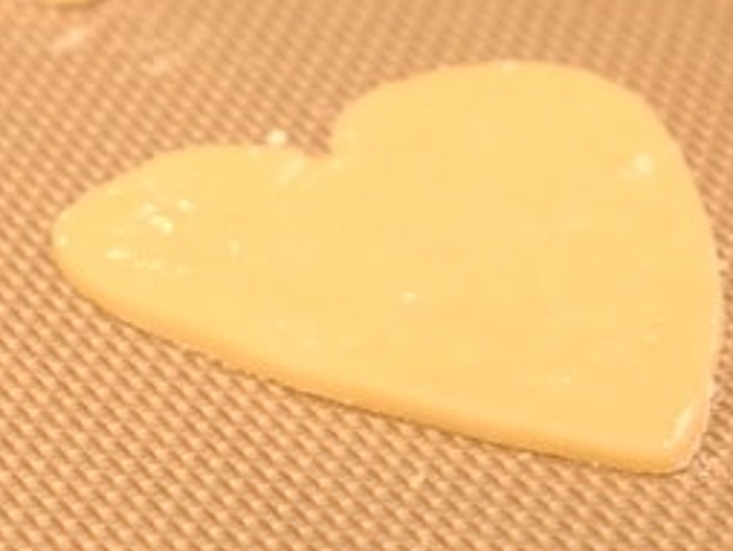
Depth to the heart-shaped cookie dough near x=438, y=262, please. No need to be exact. around 346 mm
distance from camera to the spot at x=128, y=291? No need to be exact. around 346 mm
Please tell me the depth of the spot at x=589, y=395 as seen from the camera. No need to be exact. around 337 mm
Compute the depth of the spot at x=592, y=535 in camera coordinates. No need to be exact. around 331 mm
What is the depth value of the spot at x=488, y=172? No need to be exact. around 354 mm
